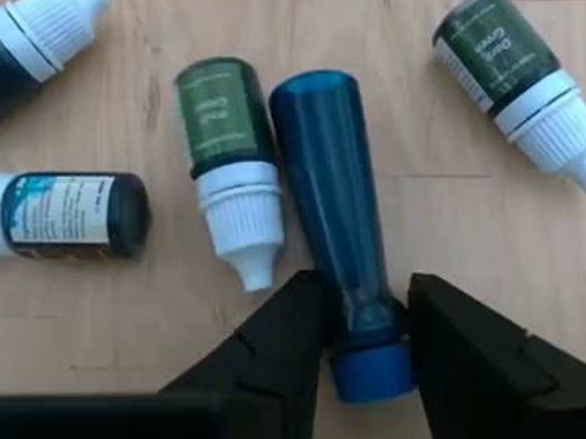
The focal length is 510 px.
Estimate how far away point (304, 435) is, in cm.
7.8
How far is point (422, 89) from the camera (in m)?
0.122
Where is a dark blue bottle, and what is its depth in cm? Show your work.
Pixel: (318, 116)
Edge pixels: (309, 73), (376, 400)
Size in the image = √((376 − 309)² + (400 − 73)²) = 334 px
Actual size ≈ 6.7 cm
Distance from the camera = focal length × actual size ÷ size in the image = 510 × 6.7 ÷ 334 = 10.2 cm
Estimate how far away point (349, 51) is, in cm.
12.5
